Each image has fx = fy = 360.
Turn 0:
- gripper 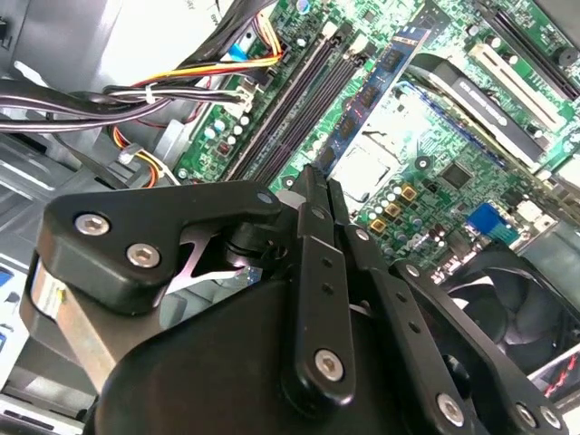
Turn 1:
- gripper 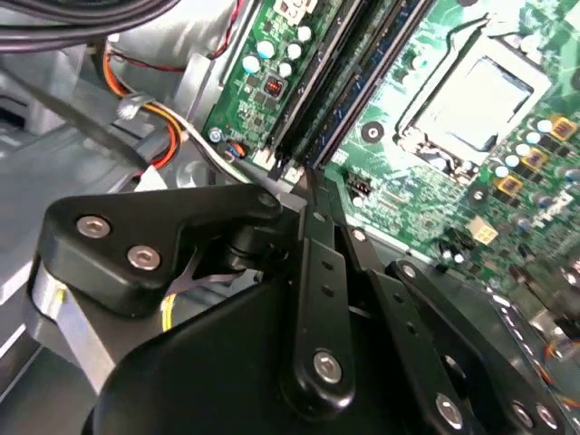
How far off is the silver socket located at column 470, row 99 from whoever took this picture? 0.18 meters
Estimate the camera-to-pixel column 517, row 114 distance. 0.18 meters
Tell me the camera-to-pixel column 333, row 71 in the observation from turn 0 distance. 0.24 meters
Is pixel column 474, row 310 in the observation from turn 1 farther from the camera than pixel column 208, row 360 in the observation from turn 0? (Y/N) Y
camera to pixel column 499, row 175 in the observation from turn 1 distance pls 0.20 meters
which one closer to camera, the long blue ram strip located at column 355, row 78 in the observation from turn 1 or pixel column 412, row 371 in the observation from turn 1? Pixel column 412, row 371 in the observation from turn 1
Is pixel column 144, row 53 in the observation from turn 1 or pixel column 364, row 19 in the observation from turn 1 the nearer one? Pixel column 364, row 19 in the observation from turn 1
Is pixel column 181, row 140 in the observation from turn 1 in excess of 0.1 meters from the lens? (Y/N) Y
